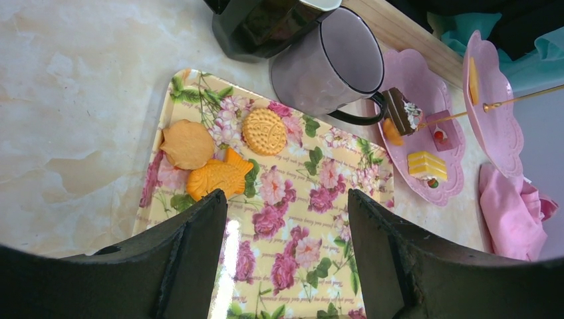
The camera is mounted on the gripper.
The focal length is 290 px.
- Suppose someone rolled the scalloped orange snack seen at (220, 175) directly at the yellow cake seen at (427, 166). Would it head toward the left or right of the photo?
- Right.
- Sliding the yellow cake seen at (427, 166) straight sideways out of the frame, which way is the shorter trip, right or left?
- Right.
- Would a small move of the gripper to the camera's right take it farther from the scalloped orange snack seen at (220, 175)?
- Yes.
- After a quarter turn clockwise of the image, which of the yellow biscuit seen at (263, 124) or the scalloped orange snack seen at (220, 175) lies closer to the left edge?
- The scalloped orange snack.
